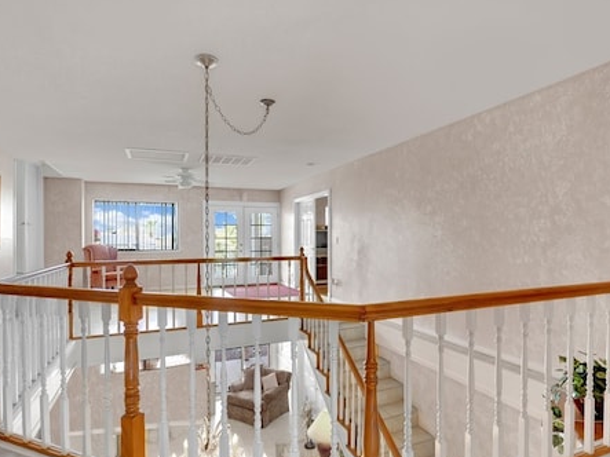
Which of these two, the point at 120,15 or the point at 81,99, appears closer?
the point at 120,15

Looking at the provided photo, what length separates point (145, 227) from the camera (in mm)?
8656

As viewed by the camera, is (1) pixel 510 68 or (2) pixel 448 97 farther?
(2) pixel 448 97

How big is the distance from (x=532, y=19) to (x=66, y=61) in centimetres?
291

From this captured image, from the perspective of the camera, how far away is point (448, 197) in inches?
161

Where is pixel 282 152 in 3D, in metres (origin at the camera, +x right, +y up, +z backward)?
(-0.29, 1.03, -5.33)

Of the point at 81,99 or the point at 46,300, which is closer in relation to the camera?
the point at 46,300

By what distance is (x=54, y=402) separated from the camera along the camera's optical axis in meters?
4.12

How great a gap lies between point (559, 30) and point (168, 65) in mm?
2486

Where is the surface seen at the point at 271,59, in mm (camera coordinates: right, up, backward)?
(-220, 1133, -2676)

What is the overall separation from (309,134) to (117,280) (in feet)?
13.8

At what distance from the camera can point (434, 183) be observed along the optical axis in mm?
4304

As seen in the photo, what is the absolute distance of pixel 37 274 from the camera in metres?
3.55

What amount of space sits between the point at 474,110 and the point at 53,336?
444cm

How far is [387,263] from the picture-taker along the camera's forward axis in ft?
16.8

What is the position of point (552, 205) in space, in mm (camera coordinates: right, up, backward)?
(1930, 173, -3013)

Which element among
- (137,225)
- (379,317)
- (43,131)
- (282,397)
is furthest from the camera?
(137,225)

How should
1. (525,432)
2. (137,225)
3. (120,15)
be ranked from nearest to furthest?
(525,432), (120,15), (137,225)

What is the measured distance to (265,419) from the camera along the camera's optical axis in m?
6.31

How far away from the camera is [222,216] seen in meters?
9.35

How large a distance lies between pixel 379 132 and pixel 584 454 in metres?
3.40

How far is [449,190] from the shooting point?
13.4 feet

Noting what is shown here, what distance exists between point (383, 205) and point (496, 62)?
267cm
